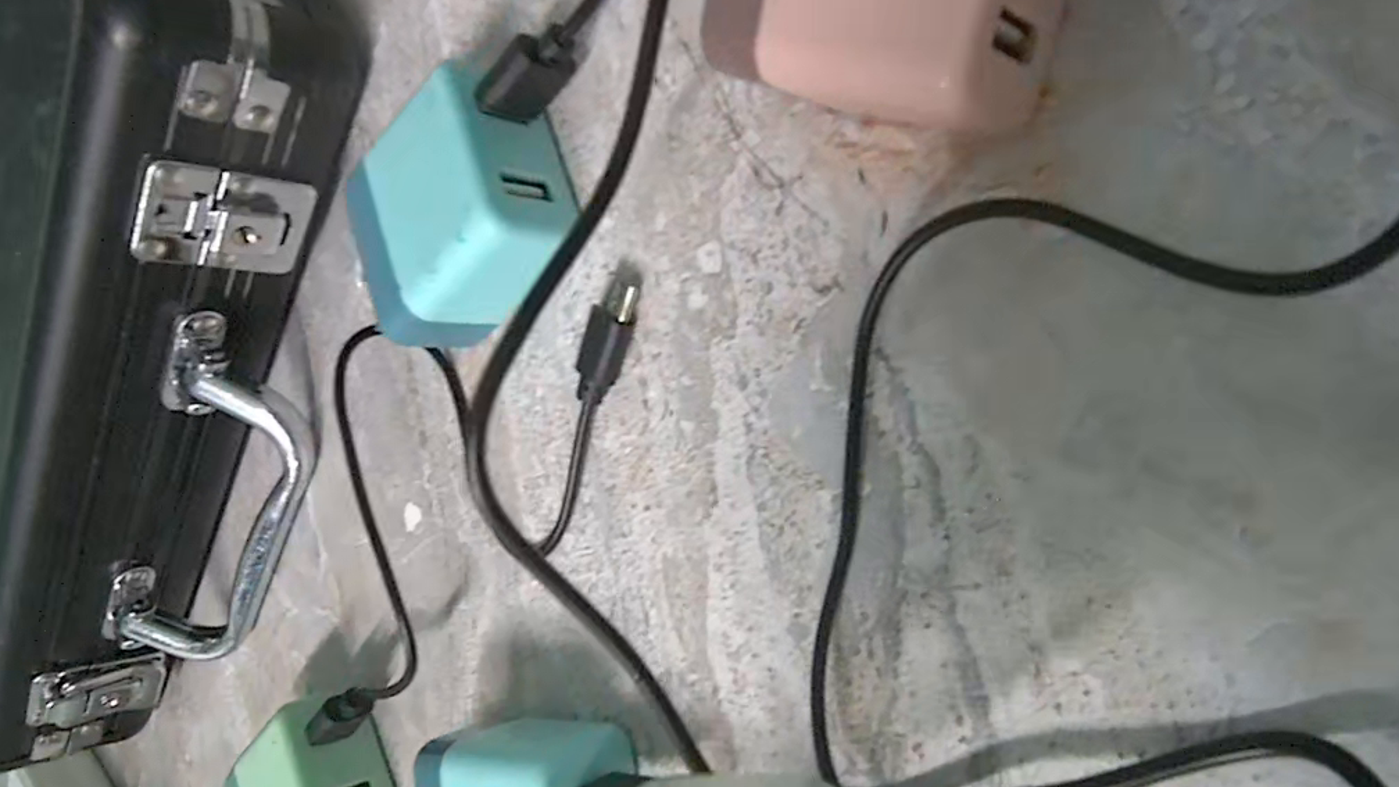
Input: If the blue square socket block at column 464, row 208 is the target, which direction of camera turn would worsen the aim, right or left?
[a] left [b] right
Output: b
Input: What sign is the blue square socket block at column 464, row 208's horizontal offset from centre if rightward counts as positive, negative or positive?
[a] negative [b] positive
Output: a
